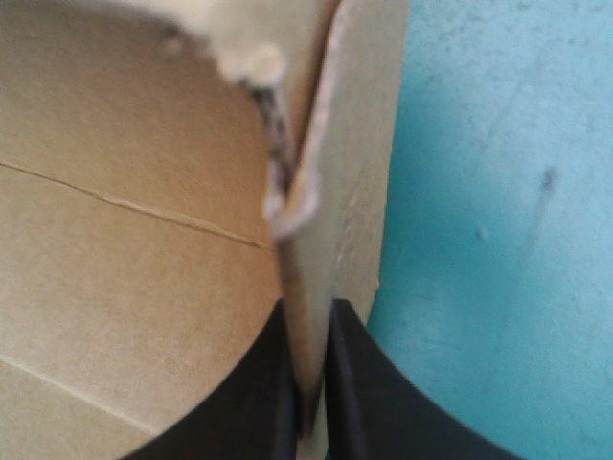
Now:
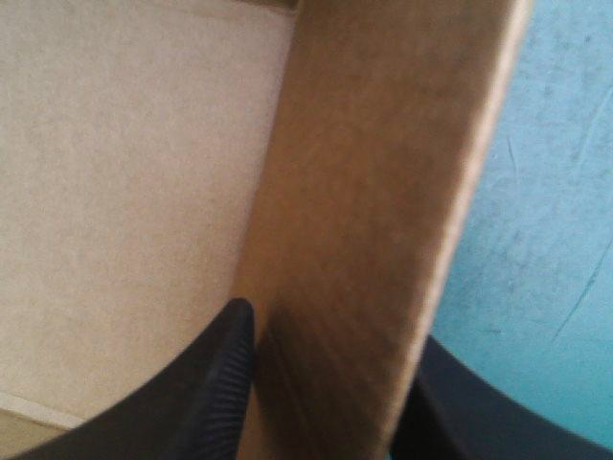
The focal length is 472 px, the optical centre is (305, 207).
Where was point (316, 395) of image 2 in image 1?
moved
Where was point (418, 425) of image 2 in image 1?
on the gripper
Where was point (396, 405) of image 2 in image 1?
on the gripper
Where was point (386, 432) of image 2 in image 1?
on the gripper
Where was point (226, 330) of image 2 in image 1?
on the gripper
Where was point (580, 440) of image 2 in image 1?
on the gripper
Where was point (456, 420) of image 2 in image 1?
on the gripper
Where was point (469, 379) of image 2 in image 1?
on the gripper
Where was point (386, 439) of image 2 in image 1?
on the gripper
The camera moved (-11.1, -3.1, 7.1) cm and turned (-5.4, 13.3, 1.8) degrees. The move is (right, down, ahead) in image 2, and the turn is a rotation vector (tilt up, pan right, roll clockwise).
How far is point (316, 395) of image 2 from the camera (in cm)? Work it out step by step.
Same point in image 1: it moved, so can't triangulate
Estimated depth ≈ 9.4 cm
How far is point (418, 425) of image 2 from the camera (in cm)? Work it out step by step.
Same point in image 1: it moves with the camera, so can't triangulate
Estimated depth ≈ 8.1 cm
